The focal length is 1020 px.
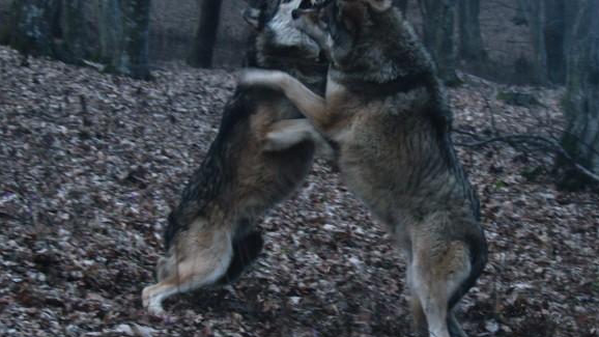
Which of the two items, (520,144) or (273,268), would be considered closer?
(273,268)

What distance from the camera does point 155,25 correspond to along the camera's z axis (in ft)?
113

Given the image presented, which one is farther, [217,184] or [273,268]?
[273,268]

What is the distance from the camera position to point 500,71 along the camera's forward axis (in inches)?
1204

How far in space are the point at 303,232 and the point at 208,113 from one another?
5754mm

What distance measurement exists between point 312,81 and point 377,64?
0.60 m

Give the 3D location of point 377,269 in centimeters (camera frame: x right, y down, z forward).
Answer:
(74, 95, 962)

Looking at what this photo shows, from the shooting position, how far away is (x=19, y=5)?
57.0ft

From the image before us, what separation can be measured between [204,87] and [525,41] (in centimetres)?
2457

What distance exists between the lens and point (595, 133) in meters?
13.2

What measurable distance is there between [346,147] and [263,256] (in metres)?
2.20

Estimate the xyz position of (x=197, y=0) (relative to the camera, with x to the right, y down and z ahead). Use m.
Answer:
(-3.91, -6.44, 39.52)

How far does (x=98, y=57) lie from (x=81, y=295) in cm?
1200

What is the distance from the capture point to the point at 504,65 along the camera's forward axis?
1285 inches

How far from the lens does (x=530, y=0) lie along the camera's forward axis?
2909 cm

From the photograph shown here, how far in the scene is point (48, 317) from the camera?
6.67m

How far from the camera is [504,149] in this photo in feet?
49.4

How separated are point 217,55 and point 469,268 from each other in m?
20.6

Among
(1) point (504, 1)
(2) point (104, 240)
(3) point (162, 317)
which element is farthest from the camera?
(1) point (504, 1)

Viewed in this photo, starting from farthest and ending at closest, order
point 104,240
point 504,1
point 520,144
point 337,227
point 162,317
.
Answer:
point 504,1 > point 520,144 > point 337,227 > point 104,240 > point 162,317

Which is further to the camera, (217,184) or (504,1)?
(504,1)

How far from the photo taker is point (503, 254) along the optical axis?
10358 millimetres

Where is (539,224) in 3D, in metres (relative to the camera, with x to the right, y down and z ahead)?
(2.74, 0.64, 11.57)
